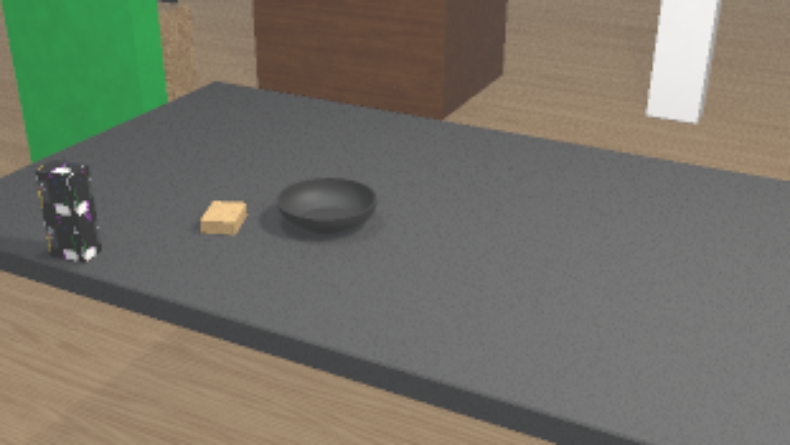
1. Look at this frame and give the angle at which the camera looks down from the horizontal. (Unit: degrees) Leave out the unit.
26
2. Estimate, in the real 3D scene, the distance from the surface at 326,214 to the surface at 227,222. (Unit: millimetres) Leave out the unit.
118
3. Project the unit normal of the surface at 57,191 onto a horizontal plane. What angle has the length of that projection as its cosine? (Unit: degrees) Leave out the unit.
0
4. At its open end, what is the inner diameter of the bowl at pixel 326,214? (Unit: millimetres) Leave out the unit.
109
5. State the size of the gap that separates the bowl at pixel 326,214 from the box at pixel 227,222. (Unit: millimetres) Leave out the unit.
40
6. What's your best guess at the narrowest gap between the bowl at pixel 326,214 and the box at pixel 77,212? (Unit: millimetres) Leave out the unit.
193
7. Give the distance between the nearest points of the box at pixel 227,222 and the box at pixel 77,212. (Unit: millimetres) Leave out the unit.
108
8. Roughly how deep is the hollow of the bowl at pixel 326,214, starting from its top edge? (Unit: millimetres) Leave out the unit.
28
